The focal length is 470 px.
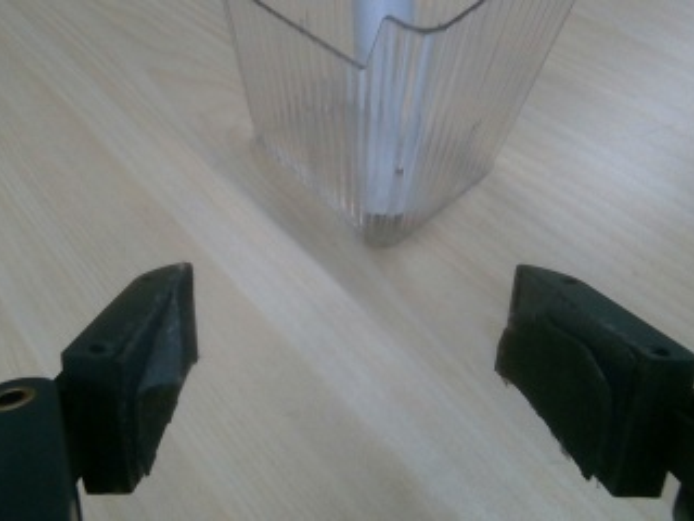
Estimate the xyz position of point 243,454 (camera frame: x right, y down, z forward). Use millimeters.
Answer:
(-37, 69, 164)

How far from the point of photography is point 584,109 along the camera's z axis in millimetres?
268

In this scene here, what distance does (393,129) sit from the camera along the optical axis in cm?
15.3

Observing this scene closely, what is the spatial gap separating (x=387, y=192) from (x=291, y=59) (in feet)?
0.20

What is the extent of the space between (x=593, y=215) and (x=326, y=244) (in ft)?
0.41

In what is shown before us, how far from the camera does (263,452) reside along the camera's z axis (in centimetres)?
16.5

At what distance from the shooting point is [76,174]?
230 mm

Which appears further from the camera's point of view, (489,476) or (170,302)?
(489,476)

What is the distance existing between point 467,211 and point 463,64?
0.09 meters

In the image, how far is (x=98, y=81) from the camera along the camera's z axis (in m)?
0.27

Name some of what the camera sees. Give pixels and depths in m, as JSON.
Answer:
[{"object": "ribbed cup", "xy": [391, 120], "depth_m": 0.151}]

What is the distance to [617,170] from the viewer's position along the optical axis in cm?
24.5

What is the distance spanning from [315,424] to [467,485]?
0.06m

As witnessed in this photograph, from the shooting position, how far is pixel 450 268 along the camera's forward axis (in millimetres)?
210

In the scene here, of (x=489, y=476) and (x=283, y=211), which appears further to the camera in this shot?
(x=283, y=211)

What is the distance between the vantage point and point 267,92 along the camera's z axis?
202mm

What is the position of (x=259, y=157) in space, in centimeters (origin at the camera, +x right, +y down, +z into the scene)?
(-4.6, -5.3, 24.1)

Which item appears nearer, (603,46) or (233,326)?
(233,326)
